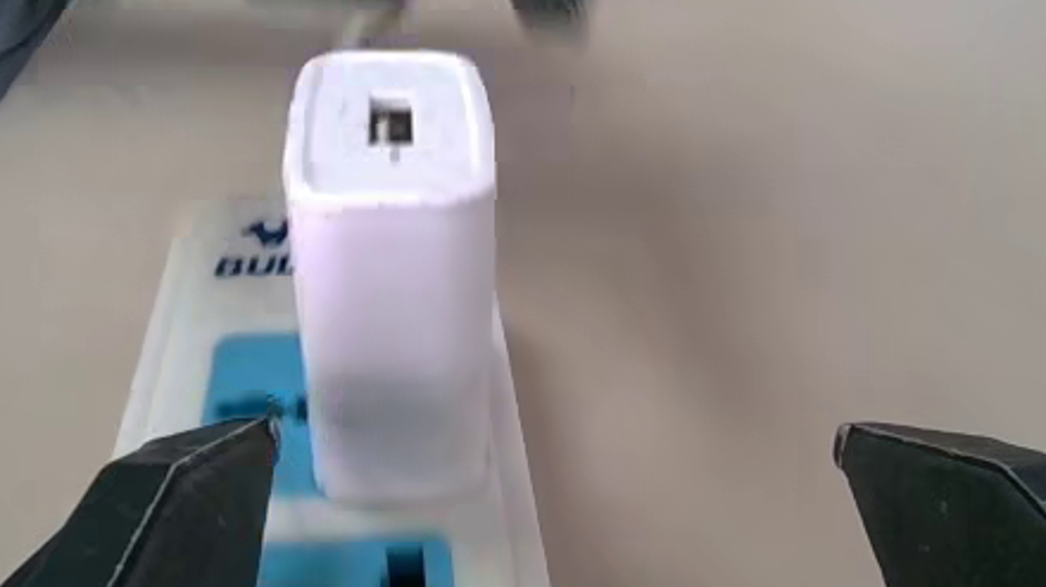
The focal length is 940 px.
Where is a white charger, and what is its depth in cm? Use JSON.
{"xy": [391, 127], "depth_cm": 12.2}
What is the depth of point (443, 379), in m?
0.124
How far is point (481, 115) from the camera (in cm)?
12.6
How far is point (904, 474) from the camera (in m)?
0.091
